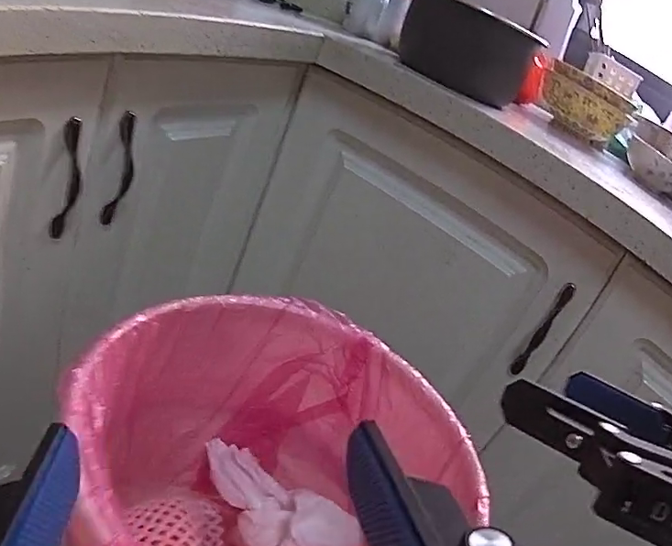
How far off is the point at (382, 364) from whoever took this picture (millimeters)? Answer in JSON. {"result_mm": 375}
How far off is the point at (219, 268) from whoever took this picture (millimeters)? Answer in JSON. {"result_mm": 818}
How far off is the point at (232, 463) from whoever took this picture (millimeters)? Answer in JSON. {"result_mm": 402}
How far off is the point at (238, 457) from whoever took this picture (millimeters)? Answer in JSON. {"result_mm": 402}
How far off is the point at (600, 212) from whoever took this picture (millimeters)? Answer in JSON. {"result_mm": 534}
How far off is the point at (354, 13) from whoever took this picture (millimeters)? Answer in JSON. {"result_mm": 769}
